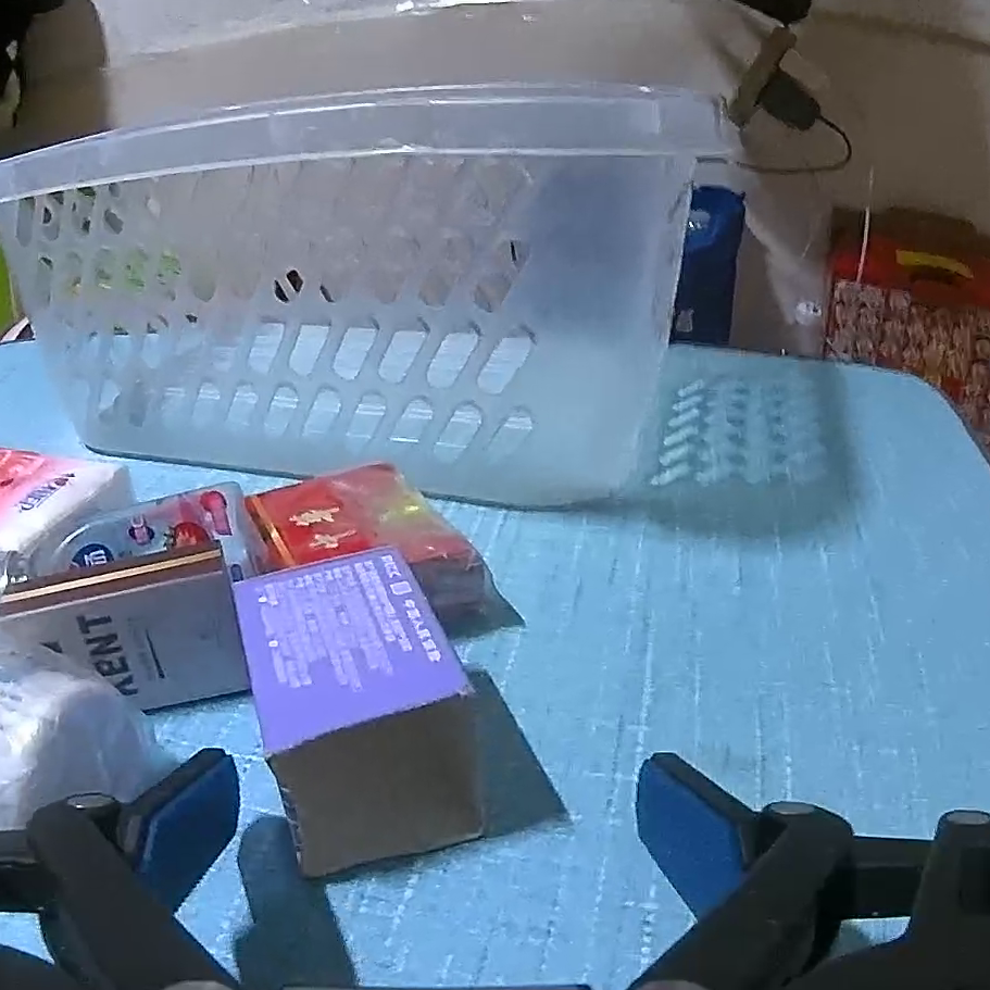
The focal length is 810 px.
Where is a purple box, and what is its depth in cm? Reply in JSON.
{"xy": [362, 697], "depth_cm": 14.1}
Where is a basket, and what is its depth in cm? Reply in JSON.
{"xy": [435, 284], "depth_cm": 21.5}
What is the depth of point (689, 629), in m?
0.211
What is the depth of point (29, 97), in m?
1.016
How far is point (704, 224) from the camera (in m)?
0.771
